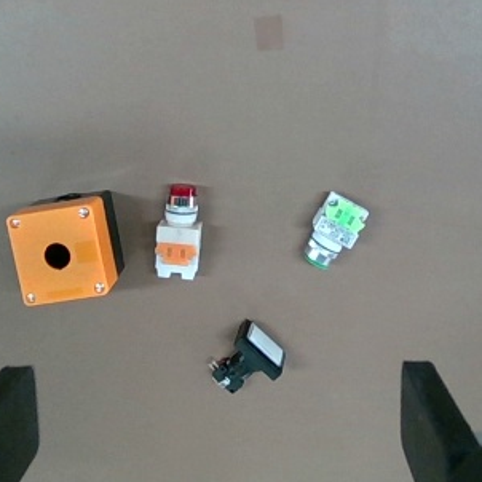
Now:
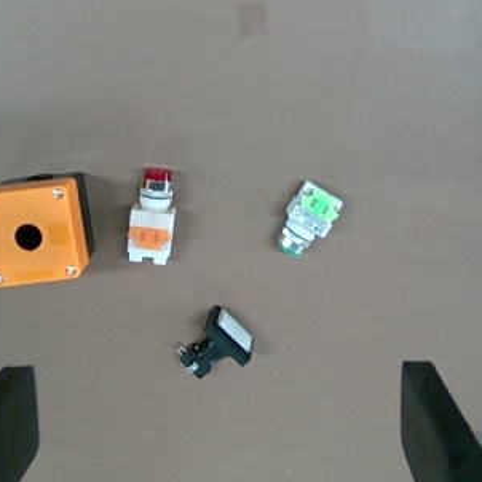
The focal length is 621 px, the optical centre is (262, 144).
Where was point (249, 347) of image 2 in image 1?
[280, 360]
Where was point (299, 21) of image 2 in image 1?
[316, 32]
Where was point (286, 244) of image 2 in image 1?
[313, 256]
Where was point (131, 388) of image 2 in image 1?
[165, 404]
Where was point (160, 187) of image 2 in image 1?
[185, 203]
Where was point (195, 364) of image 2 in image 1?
[227, 379]
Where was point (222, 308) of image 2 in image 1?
[252, 322]
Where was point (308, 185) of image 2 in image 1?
[333, 196]
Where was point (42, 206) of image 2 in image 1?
[69, 225]
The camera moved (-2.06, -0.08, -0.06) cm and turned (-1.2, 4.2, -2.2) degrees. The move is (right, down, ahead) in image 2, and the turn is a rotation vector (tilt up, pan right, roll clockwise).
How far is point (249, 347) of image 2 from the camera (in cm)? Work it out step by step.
In image 1: (280, 360)
Lens distortion: small
Corrected for the turn = (280, 360) rotated by (1.2, -4.2, 2.2) degrees = (226, 345)
Disparity in x = 226 − 249 = -23 px
Pixels from centre = 226 − 262 = -36 px
Depth = (focal length × move right − pixels from centre × move ahead) ÷ disparity = (621 × (-2.06) − (-36) × (-0.06)) ÷ (-23) = (-1279.26 − 2.16) ÷ (-23) = -1281.42 ÷ (-23) = 55.7 cm
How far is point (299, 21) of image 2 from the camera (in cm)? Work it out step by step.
In image 1: (316, 32)
Lens distortion: small
Corrected for the turn = (316, 32) rotated by (1.2, -4.2, 2.2) degrees = (275, 20)
Disparity in x = 275 − 299 = -24 px
Pixels from centre = 275 − 262 = 13 px
Depth = (focal length × move right − pixels from centre × move ahead) ÷ disparity = (621 × (-2.06) − 13 × (-0.06)) ÷ (-24) = (-1279.26 − (-0.78)) ÷ (-24) = -1278.48 ÷ (-24) = 53.3 cm
